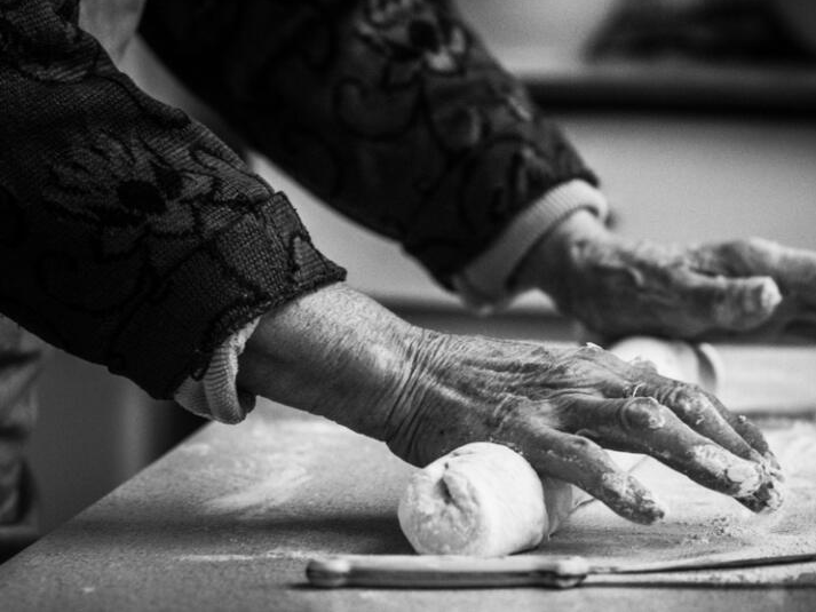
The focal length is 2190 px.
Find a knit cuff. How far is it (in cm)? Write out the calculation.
Location: (519, 241)
Edges: (462, 301), (588, 183)
Apparent size = sqrt((588 - 462)^2 + (301 - 183)^2) = 173 px
Actual size: about 8.5 cm
Distance = focal length * actual size / apparent size = 2190 * 8.5 / 173 = 107.6 cm
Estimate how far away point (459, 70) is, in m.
1.094
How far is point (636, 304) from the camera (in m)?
1.051
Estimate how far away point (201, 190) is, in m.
0.803
